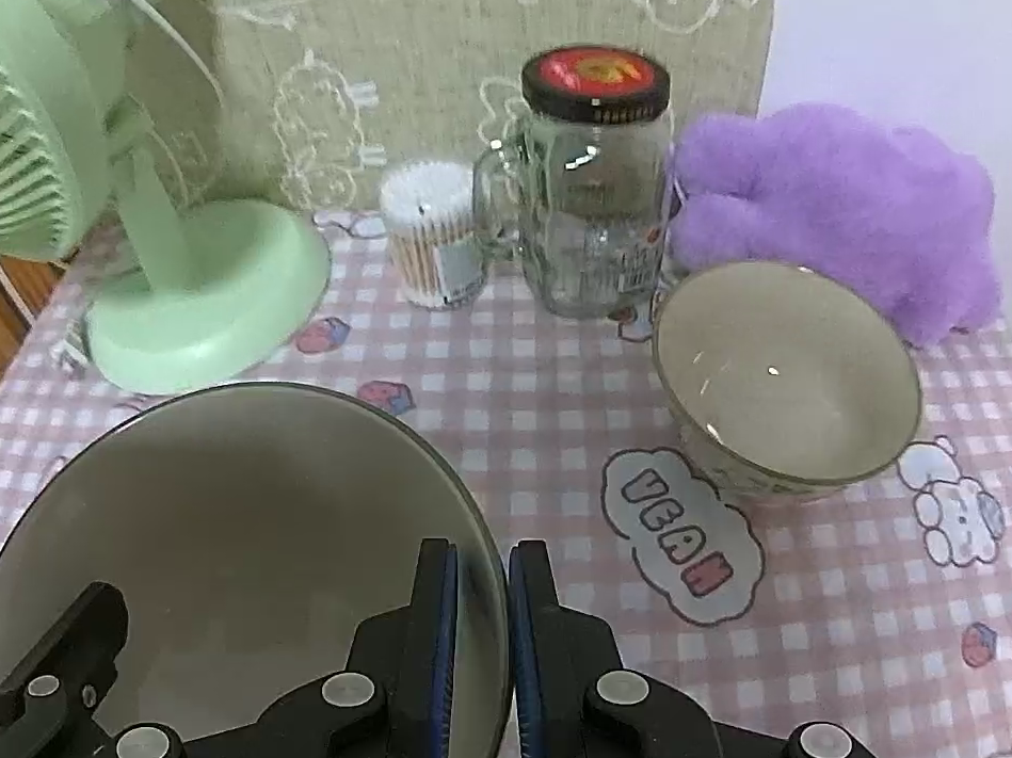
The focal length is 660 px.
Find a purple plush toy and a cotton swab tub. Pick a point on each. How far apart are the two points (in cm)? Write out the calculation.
Purple plush toy: at (835, 220), depth ≈ 31.3 cm
Cotton swab tub: at (429, 235), depth ≈ 34.3 cm
Offset in the image plane ≈ 22.2 cm
Depth offset = 34.3 - 31.3 = 3.0 cm
Straight-line distance = sqrt(offset in the image plane^2 + depth offset^2) = sqrt(22.2^2 + 3.0^2) = 22.4 cm
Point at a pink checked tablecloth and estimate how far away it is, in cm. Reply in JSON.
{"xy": [855, 624], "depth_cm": 24.9}
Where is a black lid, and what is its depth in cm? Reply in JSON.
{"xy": [594, 84], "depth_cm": 27.3}
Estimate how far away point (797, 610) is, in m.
0.26
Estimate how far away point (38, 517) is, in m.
0.13
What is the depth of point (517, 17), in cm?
33.7
